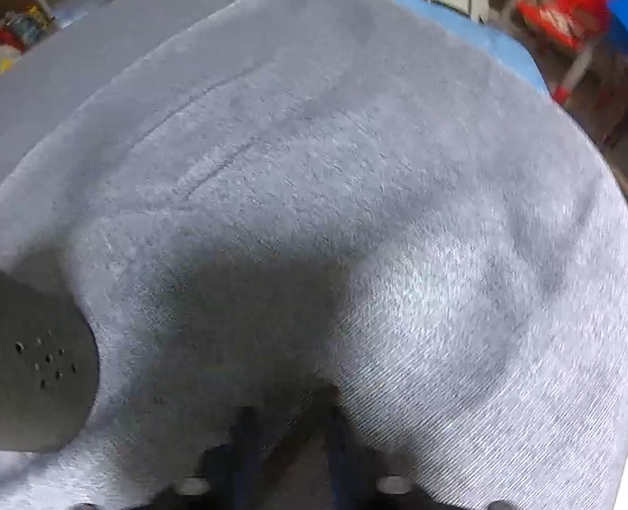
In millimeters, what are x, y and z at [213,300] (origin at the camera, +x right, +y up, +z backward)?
(-44, -19, -155)

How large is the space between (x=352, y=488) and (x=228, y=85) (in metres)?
0.244

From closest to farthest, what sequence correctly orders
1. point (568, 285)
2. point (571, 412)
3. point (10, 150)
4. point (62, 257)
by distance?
point (571, 412) → point (568, 285) → point (62, 257) → point (10, 150)

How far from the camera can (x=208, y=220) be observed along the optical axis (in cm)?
17.6

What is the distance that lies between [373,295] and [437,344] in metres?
0.033

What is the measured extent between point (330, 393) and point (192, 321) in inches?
2.67

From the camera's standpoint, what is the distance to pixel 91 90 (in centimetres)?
26.7

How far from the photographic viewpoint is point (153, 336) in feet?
0.493

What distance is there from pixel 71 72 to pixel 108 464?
1.306 feet

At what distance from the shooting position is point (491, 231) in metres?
0.156

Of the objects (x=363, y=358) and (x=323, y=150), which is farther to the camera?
(x=323, y=150)

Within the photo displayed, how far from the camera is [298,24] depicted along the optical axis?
26.2 centimetres

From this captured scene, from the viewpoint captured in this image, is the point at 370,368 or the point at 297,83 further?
the point at 297,83

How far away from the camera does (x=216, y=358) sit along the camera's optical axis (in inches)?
5.62

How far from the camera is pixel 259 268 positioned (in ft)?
0.525

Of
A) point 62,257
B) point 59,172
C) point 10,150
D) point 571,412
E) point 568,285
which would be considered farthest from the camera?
point 10,150

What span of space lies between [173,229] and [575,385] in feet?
0.672

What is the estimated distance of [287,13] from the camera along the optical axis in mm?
276

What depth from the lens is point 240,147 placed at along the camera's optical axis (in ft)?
0.647

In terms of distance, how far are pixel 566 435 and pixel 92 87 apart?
42.1 centimetres

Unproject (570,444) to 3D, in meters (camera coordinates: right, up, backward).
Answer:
(0.111, -0.072, -0.109)

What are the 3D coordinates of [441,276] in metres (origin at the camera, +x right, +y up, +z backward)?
(0.054, -0.008, -0.149)

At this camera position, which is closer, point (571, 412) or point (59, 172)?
point (571, 412)
